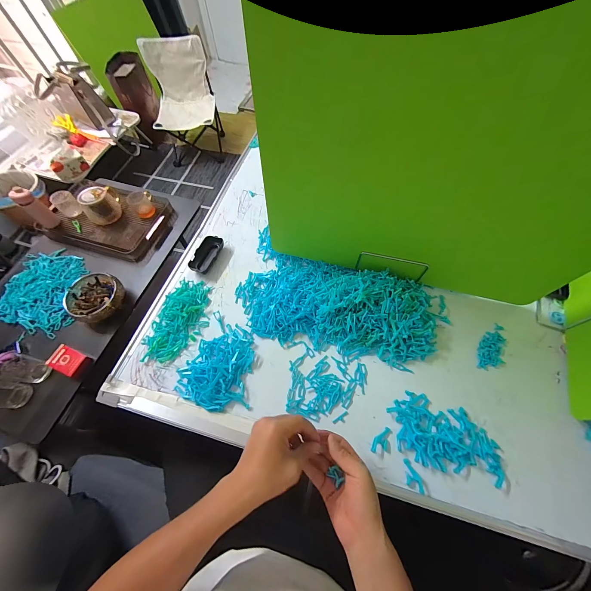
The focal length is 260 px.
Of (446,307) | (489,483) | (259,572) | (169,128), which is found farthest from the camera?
(169,128)

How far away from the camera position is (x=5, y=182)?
3.825ft

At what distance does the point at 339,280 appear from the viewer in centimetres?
55.4

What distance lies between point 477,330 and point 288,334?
0.41 m

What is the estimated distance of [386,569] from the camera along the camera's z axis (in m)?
0.31

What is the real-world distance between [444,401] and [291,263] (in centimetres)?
43.7

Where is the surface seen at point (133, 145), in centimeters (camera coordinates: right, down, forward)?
(-95.8, -88.7, 151.4)

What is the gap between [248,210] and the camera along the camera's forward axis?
2.443 ft

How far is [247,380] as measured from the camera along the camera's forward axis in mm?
517

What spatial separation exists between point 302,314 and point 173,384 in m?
0.30

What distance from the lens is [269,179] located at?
48.0cm

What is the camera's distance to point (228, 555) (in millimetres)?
421

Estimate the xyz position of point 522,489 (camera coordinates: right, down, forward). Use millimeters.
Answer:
(376, 322, 425)

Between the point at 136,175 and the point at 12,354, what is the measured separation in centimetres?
135.2

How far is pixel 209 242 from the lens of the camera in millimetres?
656

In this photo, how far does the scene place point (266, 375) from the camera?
20.59 inches

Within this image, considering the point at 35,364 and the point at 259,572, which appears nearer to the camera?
the point at 259,572

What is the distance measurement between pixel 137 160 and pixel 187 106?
446mm

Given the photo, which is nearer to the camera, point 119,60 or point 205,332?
point 205,332

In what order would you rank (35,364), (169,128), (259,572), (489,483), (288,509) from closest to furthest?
(259,572) → (489,483) → (288,509) → (35,364) → (169,128)

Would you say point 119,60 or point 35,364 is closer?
point 35,364

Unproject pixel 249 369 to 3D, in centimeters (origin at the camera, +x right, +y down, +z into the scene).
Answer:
(-9.5, 15.2, 52.5)

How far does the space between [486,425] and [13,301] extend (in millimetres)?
1219
